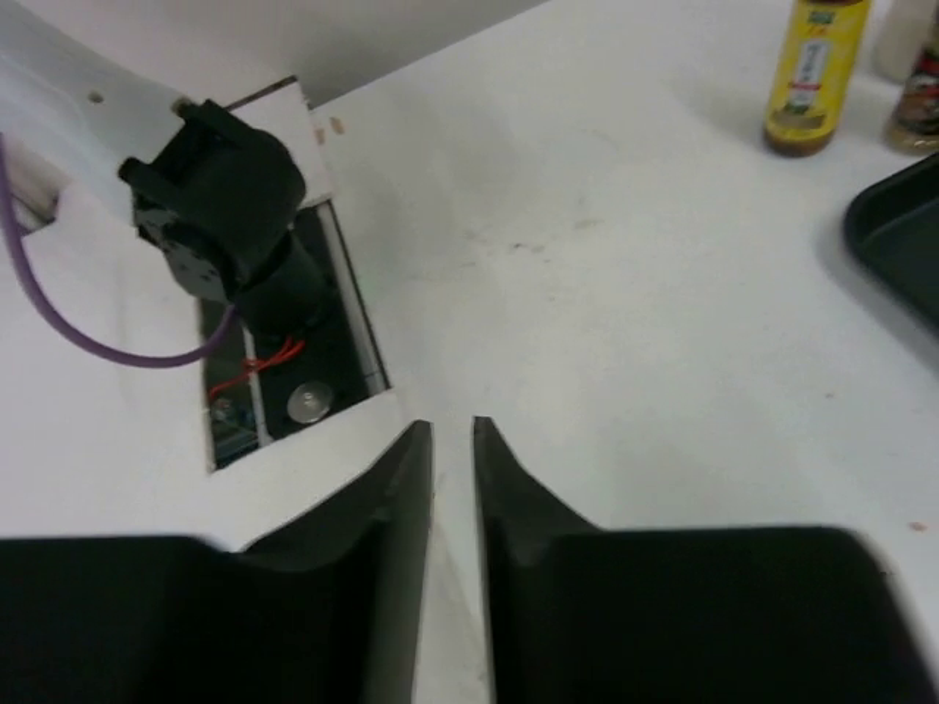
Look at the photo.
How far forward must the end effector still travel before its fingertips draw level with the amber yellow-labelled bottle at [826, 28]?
about 25.5cm
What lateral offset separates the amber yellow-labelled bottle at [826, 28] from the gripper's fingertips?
20.1cm to the right
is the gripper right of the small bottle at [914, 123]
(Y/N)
N
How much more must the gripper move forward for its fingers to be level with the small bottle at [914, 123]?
about 25.0cm
